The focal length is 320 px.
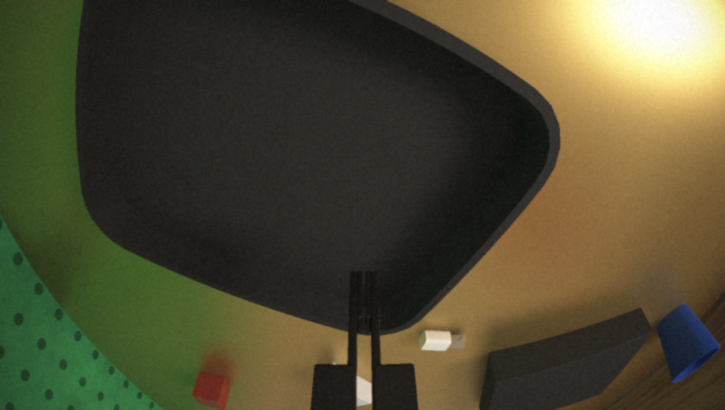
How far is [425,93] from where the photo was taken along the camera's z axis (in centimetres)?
14.1

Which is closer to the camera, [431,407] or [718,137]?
[718,137]

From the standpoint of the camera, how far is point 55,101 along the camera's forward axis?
13.9 centimetres

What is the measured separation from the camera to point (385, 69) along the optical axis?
13.5cm

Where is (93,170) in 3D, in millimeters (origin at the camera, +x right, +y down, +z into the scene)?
(-157, -20, 143)

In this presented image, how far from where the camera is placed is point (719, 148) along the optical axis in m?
0.14

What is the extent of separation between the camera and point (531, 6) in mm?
115

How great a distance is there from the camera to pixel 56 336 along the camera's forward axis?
295 mm

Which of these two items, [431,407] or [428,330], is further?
[431,407]

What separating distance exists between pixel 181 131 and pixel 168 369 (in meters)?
0.38

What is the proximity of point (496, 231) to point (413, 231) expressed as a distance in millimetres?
52

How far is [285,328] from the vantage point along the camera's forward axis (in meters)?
0.26

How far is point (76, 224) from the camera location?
20.1 cm

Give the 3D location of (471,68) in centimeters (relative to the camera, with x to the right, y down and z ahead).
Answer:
(4.9, -6.2, 13.2)

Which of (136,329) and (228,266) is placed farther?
(136,329)

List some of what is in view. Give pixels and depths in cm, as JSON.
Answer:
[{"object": "tray", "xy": [303, 149], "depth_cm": 15.9}, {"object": "plug", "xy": [440, 340], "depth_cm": 24.6}, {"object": "block", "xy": [211, 390], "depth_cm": 32.2}, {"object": "cup", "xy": [685, 342], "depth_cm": 22.7}, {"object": "box", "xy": [562, 366], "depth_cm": 24.4}]

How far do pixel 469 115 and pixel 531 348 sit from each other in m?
0.25

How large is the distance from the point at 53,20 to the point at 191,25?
11.1 cm
